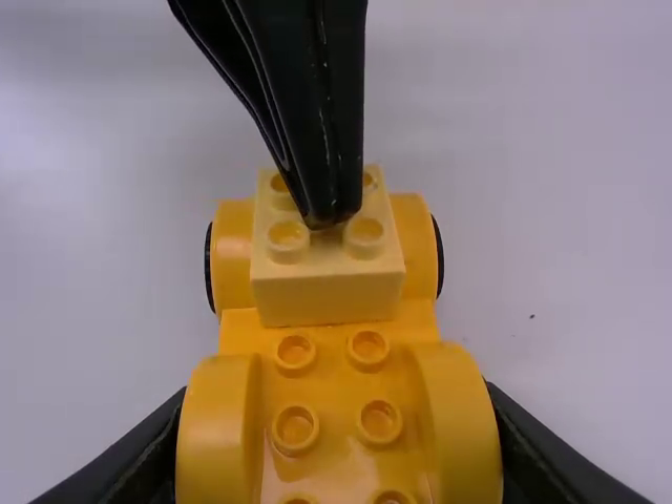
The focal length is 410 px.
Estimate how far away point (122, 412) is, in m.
0.102
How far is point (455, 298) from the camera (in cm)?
12.6
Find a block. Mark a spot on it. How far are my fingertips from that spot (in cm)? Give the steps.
Where the fingertips would meet: at (340, 407), depth ≈ 9.5 cm
Block: at (339, 275), depth ≈ 8.2 cm
Forward = object depth - fingertip depth = 8.2 - 9.5 = -1.3 cm
Right of the fingertips ≈ 0.0 cm
Down from the fingertips ≈ -3.1 cm
Total distance = sqrt(forward^2 + right^2 + down^2) = sqrt((-1.3)^2 + 0.0^2 + (-3.1)^2) = 3.4 cm
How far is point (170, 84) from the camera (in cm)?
21.0
